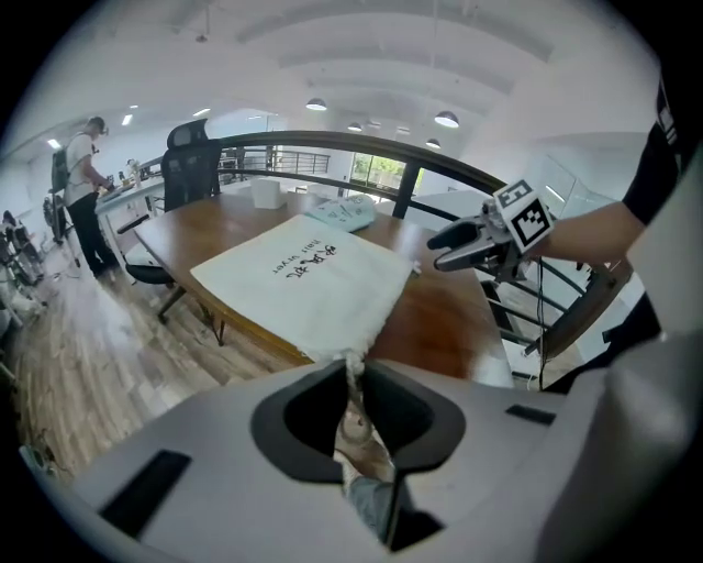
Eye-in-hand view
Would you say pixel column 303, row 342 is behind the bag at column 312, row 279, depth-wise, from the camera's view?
no
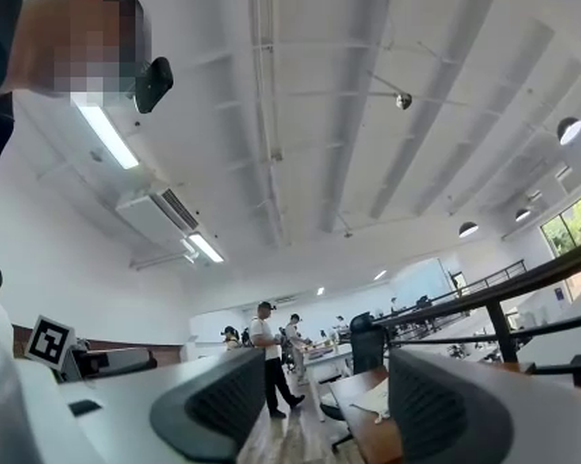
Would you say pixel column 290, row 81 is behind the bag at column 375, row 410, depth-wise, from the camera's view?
yes
